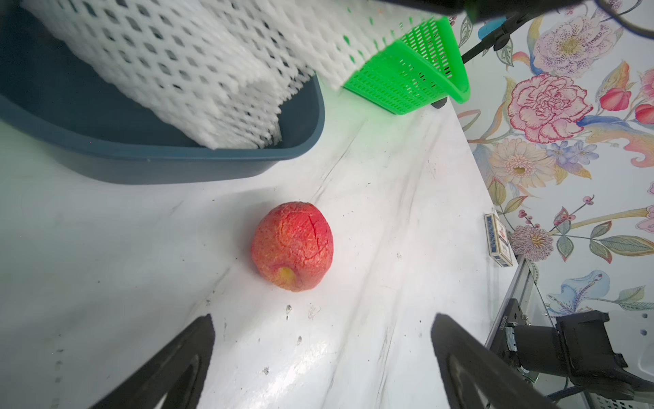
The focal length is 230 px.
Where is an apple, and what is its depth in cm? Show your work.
Position in the image: (292, 246)
Edge pixels: (270, 281), (318, 209)
Apparent size = √((318 - 270)² + (281 - 209)²) = 87 px
Real size ≈ 5.1 cm
Distance from the camera = focal length · real size / apparent size = 230 · 5.1 / 87 = 13.5 cm
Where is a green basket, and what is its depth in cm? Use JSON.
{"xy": [418, 70], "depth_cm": 25.4}
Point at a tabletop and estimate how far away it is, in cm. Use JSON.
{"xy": [353, 353], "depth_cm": 20.1}
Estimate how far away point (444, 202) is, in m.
0.403
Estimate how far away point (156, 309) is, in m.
0.129
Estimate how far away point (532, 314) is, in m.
0.512
